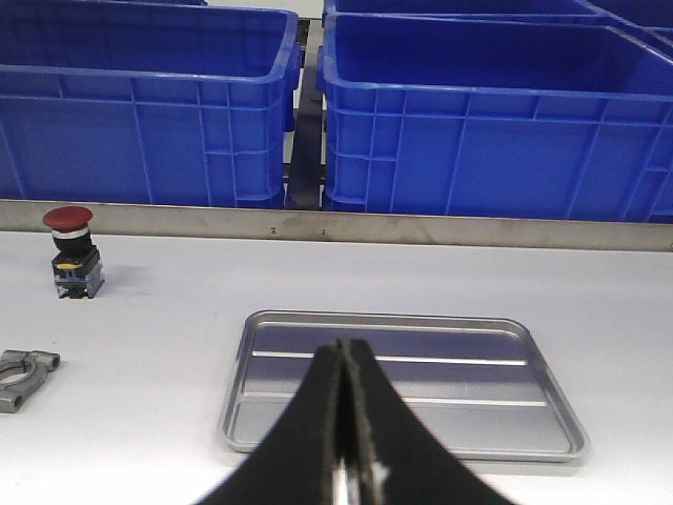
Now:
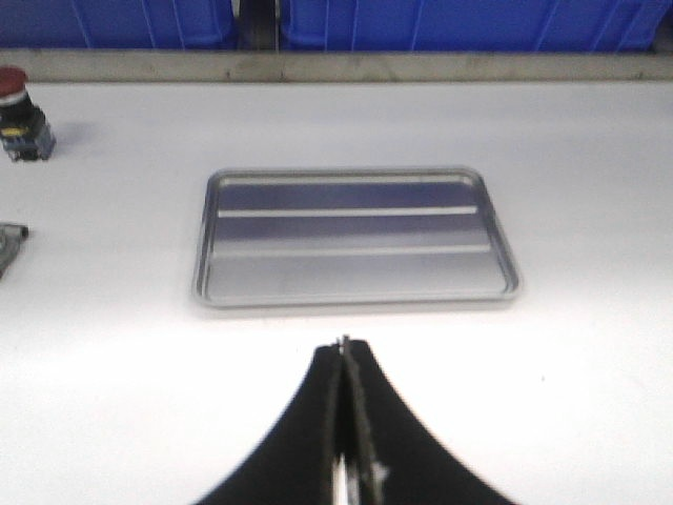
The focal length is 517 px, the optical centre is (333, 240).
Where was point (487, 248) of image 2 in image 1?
[542, 404]
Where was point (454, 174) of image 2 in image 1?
[498, 326]
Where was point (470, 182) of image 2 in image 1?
[516, 335]
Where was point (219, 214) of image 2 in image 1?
[254, 353]
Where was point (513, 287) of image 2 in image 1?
[578, 448]
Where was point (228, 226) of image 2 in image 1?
[262, 366]
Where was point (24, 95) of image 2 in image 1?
[85, 231]
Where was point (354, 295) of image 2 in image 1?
hidden
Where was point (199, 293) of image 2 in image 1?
[225, 432]
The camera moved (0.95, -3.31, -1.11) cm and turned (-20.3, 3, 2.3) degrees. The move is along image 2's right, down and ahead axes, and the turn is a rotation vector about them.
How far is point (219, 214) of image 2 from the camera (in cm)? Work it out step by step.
In image 1: (254, 353)
Lens distortion: small
Corrected for the turn = (254, 353) rotated by (20.3, -3, -2.3) degrees = (228, 171)
Parallax in y = 171 - 214 = -43 px
Pixels from centre = 171 - 240 = -69 px
Depth = (focal length * move down - pixels from centre * move ahead) / parallax = (517 * (-3.31) - (-69) * (-1.11)) / (-43) = (-1711.27 - 76.59) / (-43) = -1787.86 / (-43) = 41.6 cm
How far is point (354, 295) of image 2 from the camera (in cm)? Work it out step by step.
In image 1: hidden, so can't triangulate
Depth ~ 36.9 cm
